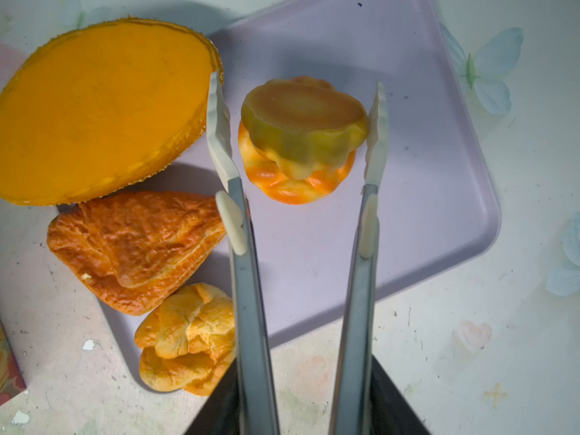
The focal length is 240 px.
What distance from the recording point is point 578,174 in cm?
24.3

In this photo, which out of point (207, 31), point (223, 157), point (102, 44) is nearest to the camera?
point (223, 157)

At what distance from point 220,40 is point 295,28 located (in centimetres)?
7.0

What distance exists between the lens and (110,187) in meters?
0.192

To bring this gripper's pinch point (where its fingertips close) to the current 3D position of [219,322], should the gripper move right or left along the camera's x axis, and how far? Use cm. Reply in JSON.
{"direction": "left", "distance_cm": 6.0}

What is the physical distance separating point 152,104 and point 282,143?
0.101 meters

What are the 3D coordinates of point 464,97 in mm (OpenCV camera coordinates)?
(170, -108, 235)

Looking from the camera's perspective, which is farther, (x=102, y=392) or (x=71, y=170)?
(x=102, y=392)

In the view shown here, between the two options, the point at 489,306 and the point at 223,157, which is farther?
the point at 489,306

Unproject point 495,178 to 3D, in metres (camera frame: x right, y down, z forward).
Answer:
(0.211, -0.038, 0.243)

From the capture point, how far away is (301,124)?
166mm

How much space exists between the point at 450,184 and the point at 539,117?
11.4cm

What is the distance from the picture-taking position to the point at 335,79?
23.7cm

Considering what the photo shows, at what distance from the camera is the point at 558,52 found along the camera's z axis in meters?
0.241

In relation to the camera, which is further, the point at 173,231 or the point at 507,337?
the point at 507,337

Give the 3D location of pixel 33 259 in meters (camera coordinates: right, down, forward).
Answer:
(-0.243, 0.037, 0.243)

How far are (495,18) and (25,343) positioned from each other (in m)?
0.546

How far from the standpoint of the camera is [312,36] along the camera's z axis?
236 millimetres

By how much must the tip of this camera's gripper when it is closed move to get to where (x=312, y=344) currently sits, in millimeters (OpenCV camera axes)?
(20, 67, 152)

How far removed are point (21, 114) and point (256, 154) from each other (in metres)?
0.153

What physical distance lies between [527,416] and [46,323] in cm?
50.7

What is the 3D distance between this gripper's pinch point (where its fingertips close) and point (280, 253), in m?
0.149

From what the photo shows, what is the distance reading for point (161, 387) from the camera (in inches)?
7.53

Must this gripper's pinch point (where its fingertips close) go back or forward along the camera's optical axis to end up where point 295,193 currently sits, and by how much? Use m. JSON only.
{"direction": "forward", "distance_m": 0.124}

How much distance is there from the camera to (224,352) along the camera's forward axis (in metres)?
0.200

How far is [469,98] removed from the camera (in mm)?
242

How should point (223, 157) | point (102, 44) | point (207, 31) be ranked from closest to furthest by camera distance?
point (223, 157), point (102, 44), point (207, 31)
